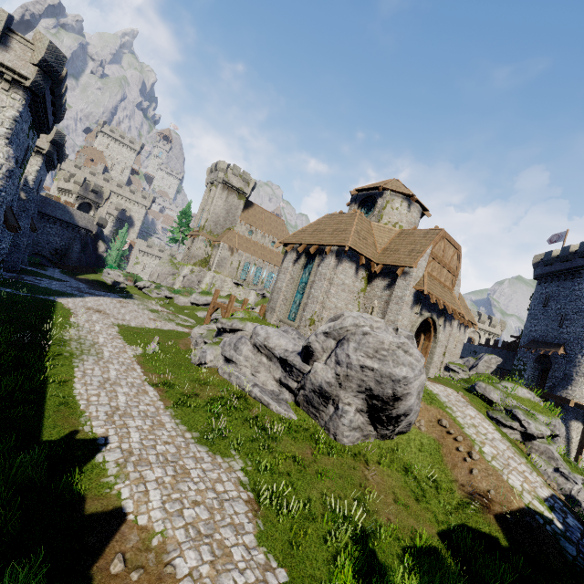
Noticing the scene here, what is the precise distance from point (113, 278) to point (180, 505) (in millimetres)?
48180

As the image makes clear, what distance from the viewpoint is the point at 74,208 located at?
181 feet

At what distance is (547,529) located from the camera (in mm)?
9312

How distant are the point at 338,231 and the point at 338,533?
1514 cm

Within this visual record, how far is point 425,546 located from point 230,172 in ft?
188

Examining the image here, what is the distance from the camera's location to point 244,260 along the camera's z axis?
187ft

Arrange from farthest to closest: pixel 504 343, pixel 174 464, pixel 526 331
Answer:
1. pixel 504 343
2. pixel 526 331
3. pixel 174 464

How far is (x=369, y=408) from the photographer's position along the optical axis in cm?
1224

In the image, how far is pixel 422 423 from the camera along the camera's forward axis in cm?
1320

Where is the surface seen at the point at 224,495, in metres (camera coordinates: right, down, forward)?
(-1.90, 5.71, 8.18)

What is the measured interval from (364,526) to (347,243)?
12879 mm

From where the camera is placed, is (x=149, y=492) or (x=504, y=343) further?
(x=504, y=343)

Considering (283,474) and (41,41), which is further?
(41,41)

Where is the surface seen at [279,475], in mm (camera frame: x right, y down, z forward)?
(-417, 6218, 9875)

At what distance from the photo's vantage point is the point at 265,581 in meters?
6.14

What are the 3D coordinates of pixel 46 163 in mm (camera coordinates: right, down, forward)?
(-30049, -15724, 35812)

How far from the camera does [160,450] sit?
9234mm

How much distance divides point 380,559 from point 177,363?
14.2 m

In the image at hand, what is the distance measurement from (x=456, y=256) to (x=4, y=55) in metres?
30.8

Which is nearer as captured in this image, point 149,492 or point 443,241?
point 149,492

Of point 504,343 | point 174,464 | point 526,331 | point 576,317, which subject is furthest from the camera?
point 504,343

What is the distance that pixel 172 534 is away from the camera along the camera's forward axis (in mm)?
6547

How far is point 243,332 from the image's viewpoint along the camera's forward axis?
61.8 feet
